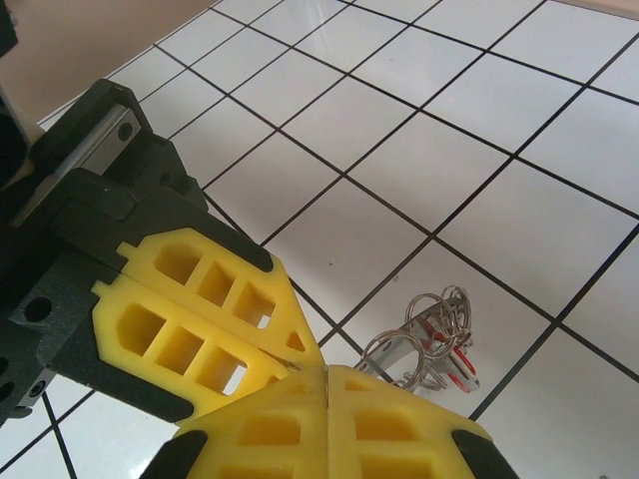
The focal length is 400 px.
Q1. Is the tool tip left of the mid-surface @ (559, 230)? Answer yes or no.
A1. Yes.

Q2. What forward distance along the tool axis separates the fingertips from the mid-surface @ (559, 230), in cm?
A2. About 18.5 centimetres.

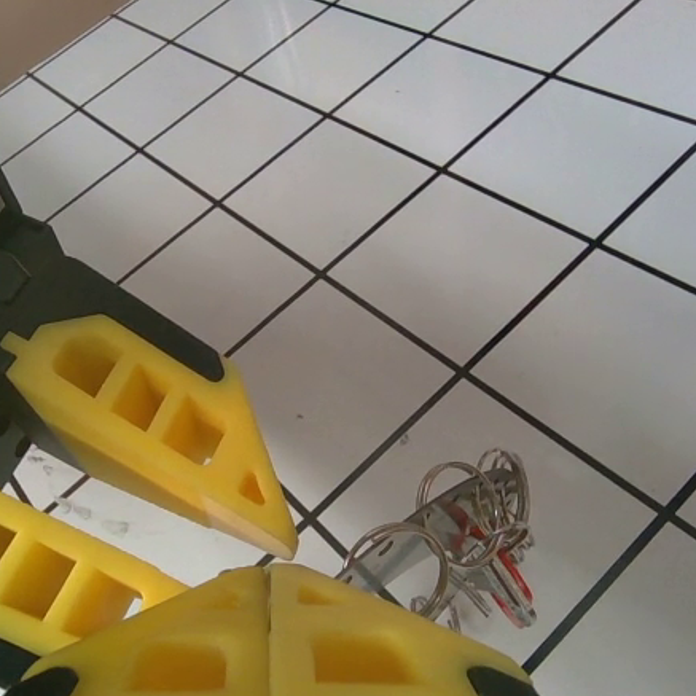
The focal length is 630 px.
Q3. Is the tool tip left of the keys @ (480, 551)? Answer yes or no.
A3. Yes.

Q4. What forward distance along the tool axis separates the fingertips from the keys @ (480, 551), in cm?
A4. About 11.5 centimetres.

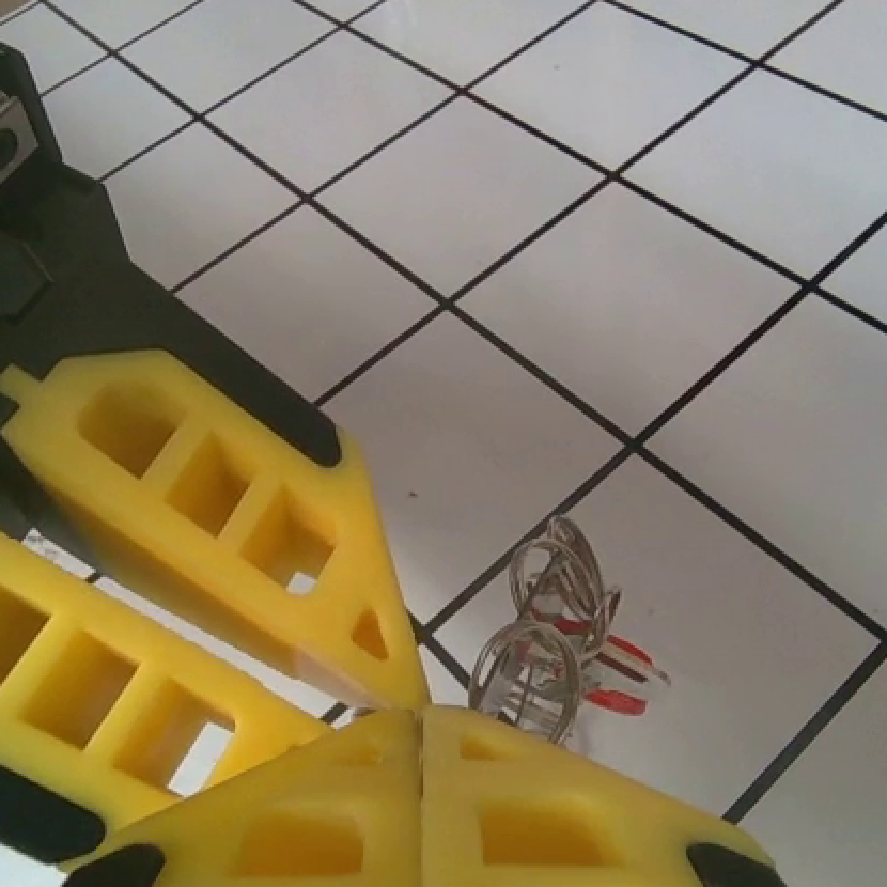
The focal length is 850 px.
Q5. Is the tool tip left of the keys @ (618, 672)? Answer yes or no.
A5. Yes.

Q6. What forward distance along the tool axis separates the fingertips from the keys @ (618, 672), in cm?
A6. About 13.2 centimetres.

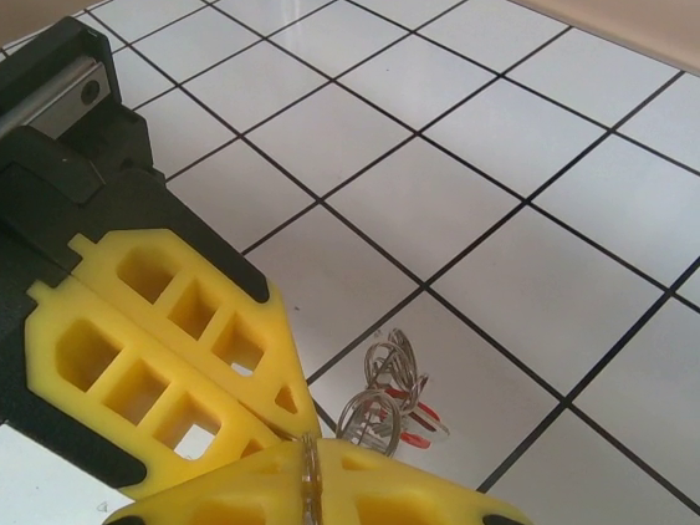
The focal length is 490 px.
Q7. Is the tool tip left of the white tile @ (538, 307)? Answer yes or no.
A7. Yes.

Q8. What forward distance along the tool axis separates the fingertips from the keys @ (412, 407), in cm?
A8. About 13.8 centimetres.

